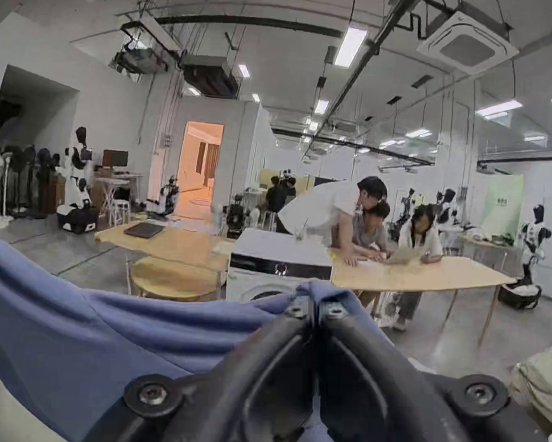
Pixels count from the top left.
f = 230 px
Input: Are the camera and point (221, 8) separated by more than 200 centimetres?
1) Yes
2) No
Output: 1
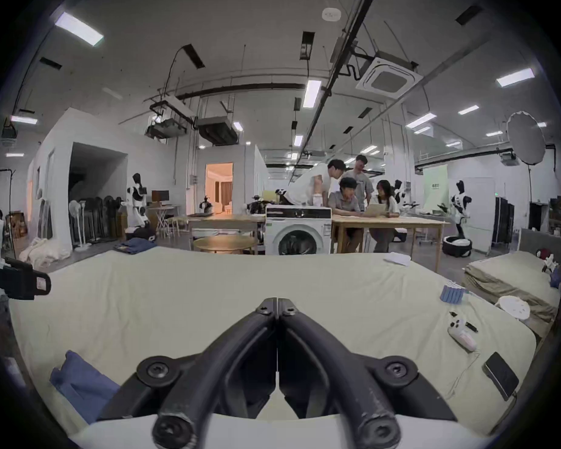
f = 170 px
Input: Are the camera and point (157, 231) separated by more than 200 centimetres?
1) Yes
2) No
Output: 1
